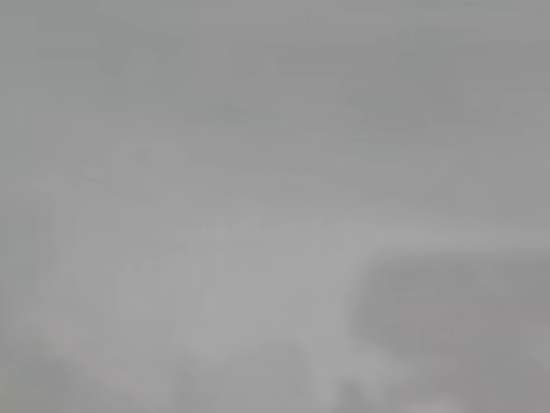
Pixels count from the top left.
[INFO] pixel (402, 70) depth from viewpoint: 11 inches
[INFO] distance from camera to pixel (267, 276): 11 inches
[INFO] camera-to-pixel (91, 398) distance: 12 inches
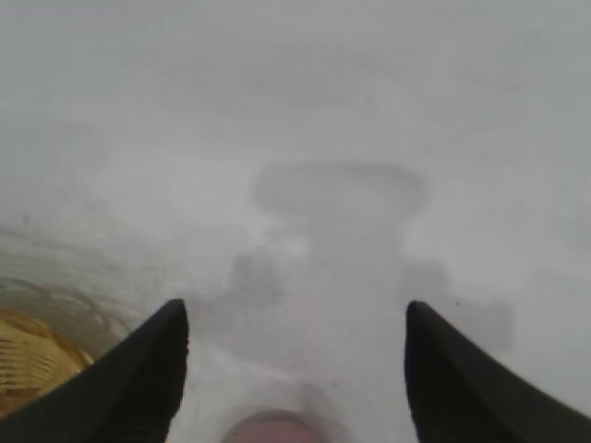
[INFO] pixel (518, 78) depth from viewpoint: 10 inches
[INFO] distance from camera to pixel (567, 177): 10 inches
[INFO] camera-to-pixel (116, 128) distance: 11 inches
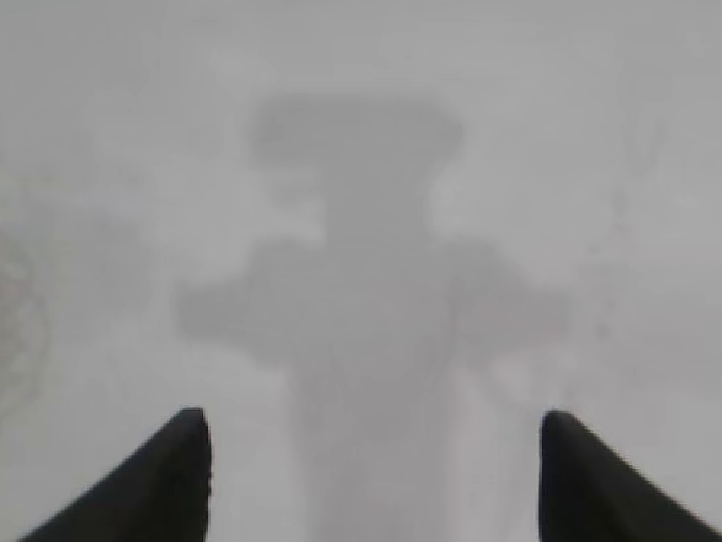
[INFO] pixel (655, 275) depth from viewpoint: 13 inches
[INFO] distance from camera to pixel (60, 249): 13 inches
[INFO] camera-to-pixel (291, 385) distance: 13 inches
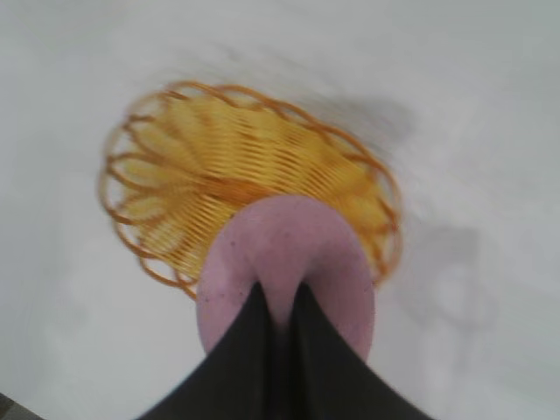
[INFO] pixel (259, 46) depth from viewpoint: 12 inches
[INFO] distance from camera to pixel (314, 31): 12 inches
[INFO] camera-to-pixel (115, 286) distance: 13 inches
